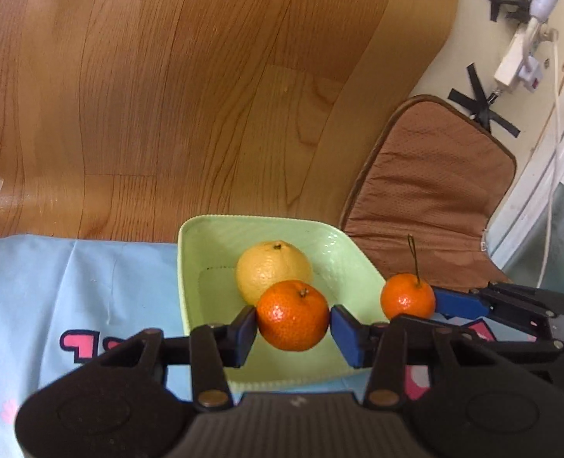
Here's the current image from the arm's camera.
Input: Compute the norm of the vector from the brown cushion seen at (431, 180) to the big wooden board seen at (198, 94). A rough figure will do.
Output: 33 centimeters
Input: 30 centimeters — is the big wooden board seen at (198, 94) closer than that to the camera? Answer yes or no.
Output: Yes
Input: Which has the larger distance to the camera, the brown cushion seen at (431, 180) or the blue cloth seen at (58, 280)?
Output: The brown cushion
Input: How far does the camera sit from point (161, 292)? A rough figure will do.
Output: 23 centimeters
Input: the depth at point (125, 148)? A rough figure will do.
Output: 26 centimeters
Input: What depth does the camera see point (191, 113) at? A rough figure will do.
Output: 26 centimeters
